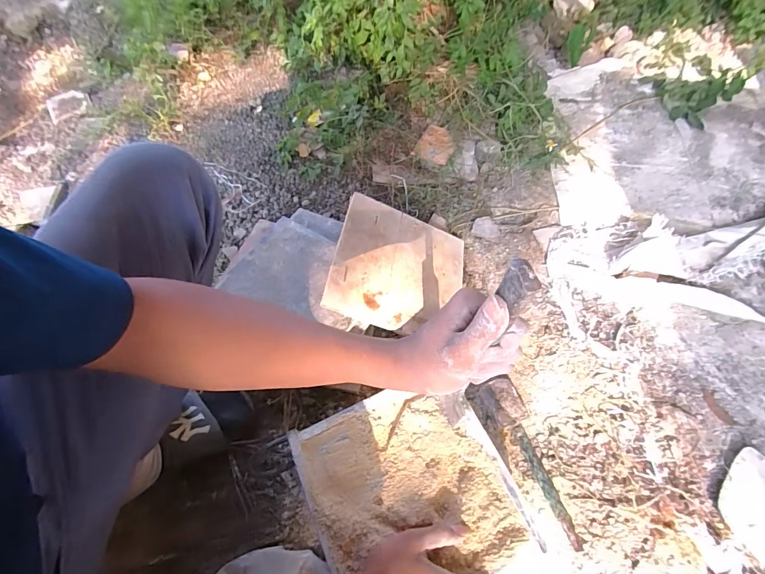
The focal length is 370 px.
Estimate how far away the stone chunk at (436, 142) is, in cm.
89.0
